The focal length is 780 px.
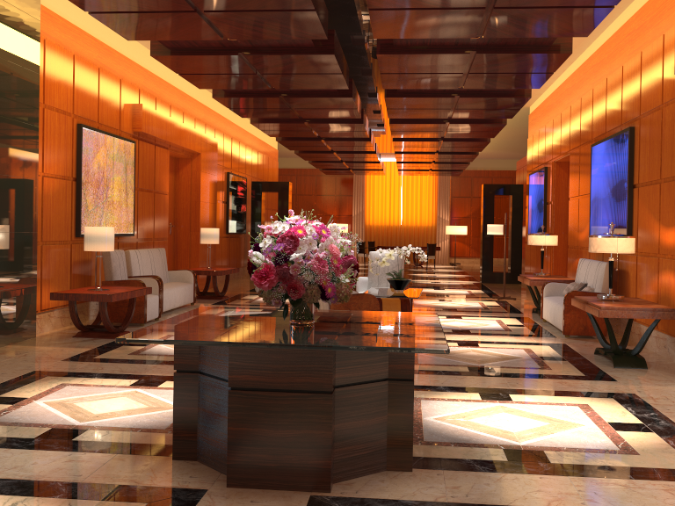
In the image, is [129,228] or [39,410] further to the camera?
[129,228]

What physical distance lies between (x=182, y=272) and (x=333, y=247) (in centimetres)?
873

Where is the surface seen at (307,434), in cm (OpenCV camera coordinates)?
(-15, 89, 383)

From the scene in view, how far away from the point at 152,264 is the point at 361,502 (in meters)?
8.77

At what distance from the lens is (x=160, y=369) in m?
7.01

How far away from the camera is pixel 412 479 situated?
407cm

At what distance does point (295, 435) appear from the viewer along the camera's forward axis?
12.6 feet

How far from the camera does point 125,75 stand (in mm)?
11570

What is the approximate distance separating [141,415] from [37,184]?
445 cm

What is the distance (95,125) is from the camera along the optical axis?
10.5 m

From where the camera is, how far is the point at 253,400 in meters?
3.85

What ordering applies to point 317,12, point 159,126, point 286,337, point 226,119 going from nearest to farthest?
point 286,337, point 317,12, point 159,126, point 226,119

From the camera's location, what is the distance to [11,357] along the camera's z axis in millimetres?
7443

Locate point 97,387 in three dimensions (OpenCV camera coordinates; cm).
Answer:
(-190, 107, 616)

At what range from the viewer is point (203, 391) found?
4236 mm

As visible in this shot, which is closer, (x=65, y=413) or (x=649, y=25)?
(x=65, y=413)

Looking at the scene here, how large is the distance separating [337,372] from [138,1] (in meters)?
4.42

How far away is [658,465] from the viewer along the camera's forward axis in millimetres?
4408

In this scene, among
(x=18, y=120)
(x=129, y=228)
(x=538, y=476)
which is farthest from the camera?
(x=129, y=228)

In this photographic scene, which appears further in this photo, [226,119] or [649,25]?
[226,119]

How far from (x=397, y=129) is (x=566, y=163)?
3.27 metres

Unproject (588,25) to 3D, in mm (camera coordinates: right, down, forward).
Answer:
(2392, -2176, 7420)

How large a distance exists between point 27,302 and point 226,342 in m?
5.69
